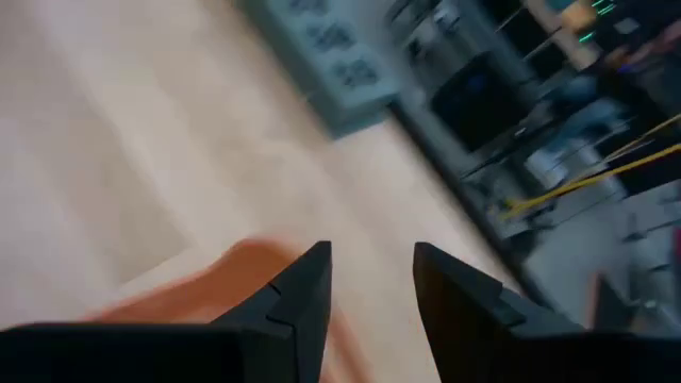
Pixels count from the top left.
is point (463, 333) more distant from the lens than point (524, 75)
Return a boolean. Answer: False
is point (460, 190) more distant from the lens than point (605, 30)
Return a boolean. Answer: False
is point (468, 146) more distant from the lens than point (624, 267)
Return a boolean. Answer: False
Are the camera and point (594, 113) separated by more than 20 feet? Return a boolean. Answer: False
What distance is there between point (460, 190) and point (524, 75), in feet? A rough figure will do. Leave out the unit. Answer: 8
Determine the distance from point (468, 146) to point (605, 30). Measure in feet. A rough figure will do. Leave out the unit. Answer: 3
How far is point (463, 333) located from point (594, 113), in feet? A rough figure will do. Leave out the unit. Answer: 9
